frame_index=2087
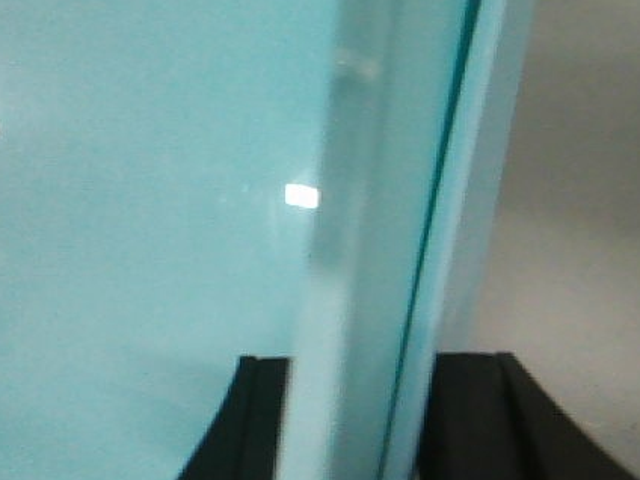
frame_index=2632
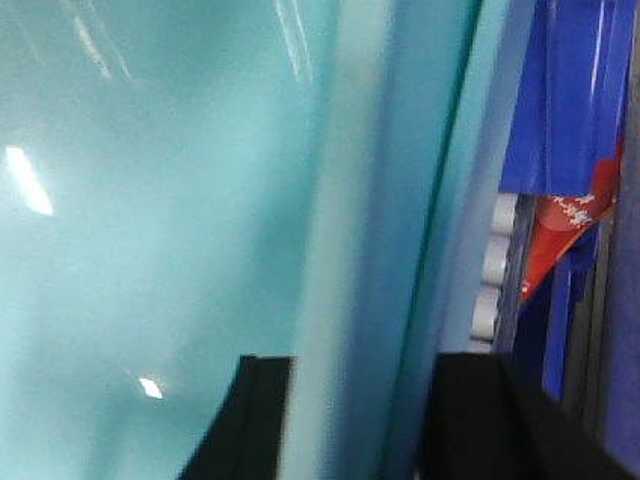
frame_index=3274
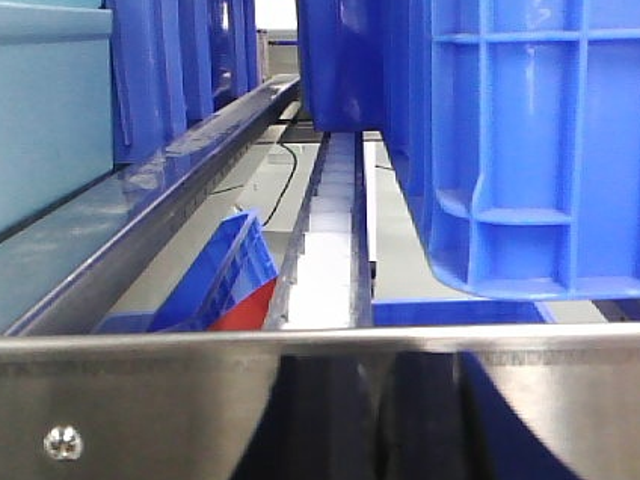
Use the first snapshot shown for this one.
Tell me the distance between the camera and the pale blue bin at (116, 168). 0.192 m.
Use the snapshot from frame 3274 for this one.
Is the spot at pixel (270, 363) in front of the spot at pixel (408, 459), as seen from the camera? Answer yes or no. No.
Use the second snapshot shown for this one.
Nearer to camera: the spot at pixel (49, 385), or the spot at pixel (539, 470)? The spot at pixel (539, 470).
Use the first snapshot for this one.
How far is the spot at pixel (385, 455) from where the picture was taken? 0.097 m.
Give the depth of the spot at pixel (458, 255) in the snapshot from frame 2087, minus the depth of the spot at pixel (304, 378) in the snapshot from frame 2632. 0.035 m.
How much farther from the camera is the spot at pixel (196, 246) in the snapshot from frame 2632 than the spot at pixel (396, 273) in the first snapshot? 0.100 m.
